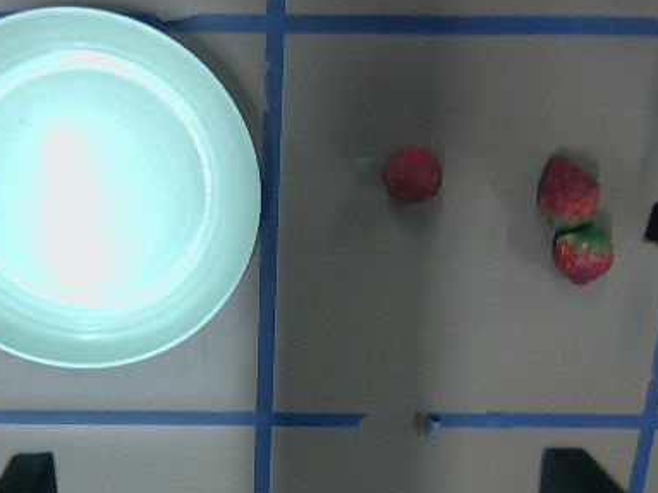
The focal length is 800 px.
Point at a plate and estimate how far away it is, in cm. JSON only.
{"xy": [74, 174], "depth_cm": 44.1}
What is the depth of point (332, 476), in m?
0.507
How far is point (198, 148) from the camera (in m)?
0.432
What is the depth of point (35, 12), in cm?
40.0
